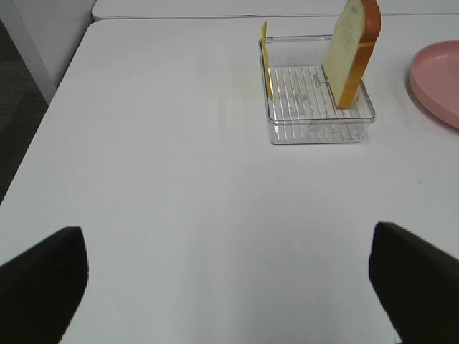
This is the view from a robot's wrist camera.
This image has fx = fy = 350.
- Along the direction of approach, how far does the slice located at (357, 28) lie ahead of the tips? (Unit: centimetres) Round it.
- About 37 centimetres
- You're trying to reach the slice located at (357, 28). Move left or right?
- Right
